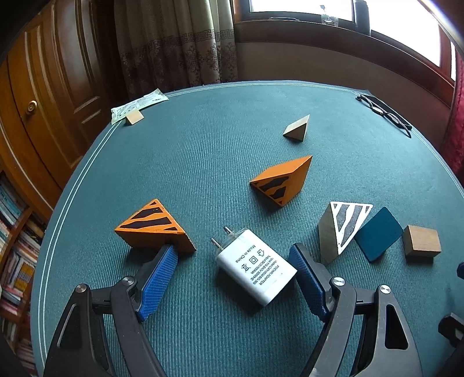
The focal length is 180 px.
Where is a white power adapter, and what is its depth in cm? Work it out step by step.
Pixel: (257, 268)
Endpoints: (233, 280), (266, 243)
Span in the image = √((266 - 233)² + (280 - 243)²) = 50 px
Actual span ≈ 2.9 cm
Distance from the camera = focal length × actual span / span in the image = 180 × 2.9 / 50 = 10.4 cm
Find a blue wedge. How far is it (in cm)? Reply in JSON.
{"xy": [378, 233], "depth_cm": 10.5}
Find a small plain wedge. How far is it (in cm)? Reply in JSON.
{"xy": [296, 130], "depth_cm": 20.2}
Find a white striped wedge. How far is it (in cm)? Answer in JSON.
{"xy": [342, 228], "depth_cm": 9.7}
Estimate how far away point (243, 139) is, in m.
0.214
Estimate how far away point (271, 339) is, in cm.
8.3
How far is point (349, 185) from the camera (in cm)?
15.6
